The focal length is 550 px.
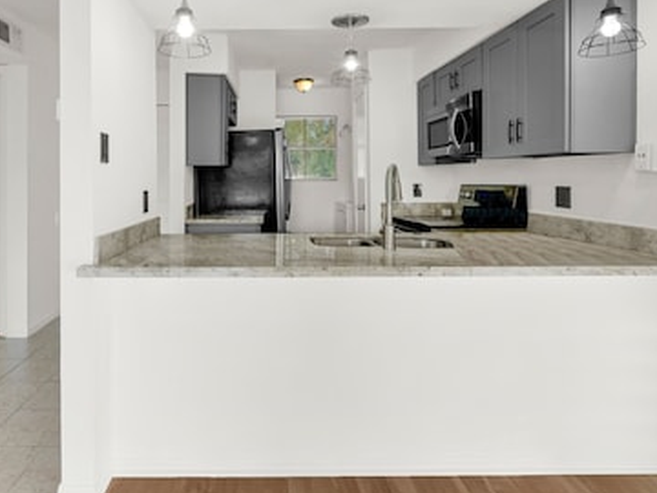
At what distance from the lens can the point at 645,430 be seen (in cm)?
239

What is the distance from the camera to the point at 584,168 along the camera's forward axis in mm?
2933

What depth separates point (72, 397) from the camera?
1.97m

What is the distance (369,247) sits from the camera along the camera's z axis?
2.47 m

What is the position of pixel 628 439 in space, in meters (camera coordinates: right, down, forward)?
(1.18, 0.76, 2.39)

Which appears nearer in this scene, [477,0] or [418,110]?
[477,0]

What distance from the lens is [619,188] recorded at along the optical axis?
266 cm

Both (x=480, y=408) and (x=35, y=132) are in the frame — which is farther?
(x=35, y=132)

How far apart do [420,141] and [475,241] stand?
227 cm

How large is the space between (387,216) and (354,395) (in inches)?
29.8

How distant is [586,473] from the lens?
94.0 inches

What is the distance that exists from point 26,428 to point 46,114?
2.59 meters

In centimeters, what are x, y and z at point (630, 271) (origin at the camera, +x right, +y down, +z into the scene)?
(101, 7, 198)

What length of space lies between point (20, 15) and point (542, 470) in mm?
4084

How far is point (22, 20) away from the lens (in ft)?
12.0

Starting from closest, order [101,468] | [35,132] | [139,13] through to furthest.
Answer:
[101,468]
[139,13]
[35,132]

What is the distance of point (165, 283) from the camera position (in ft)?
7.05

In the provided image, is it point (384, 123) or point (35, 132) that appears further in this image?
point (384, 123)

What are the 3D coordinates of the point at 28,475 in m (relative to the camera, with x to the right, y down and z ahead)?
(-1.22, 0.93, 2.17)

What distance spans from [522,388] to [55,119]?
153 inches

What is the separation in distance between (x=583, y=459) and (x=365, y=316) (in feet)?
3.41

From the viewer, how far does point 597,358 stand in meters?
2.34

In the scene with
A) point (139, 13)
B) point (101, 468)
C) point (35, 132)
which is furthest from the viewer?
point (35, 132)
